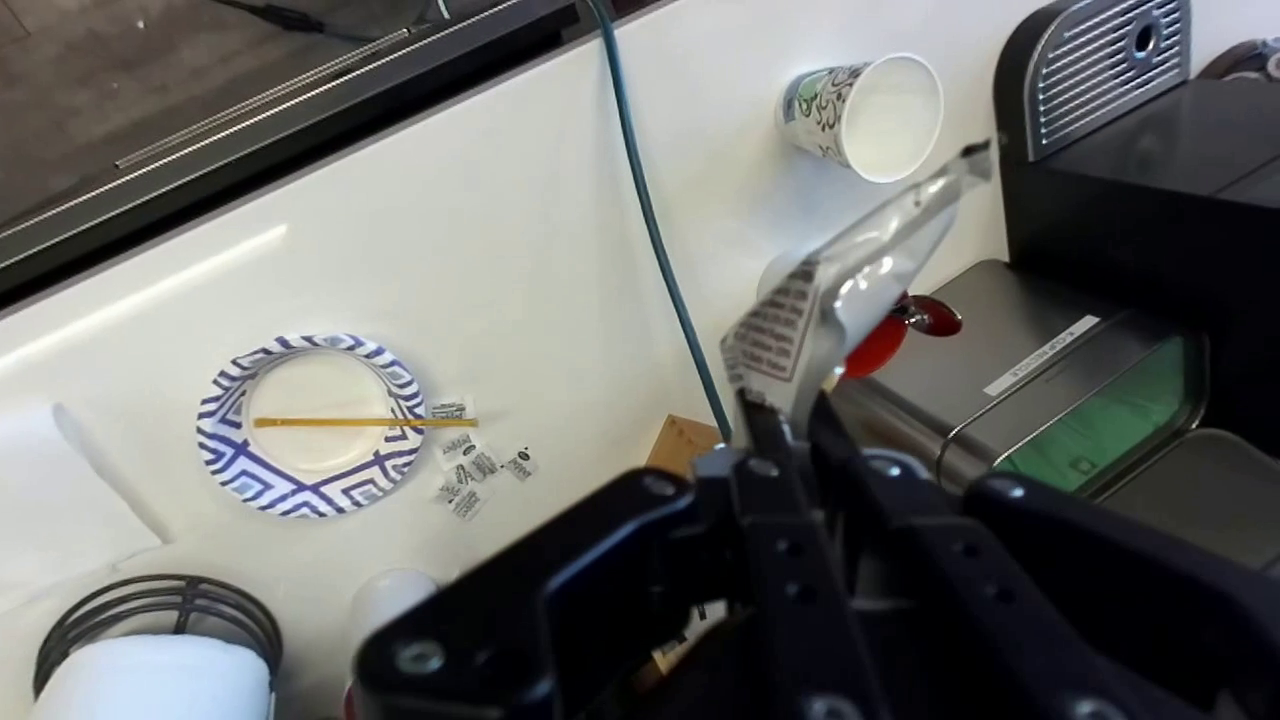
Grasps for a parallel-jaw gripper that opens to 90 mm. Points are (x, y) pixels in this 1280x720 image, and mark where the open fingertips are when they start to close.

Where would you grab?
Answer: [[831, 176], [858, 47]]

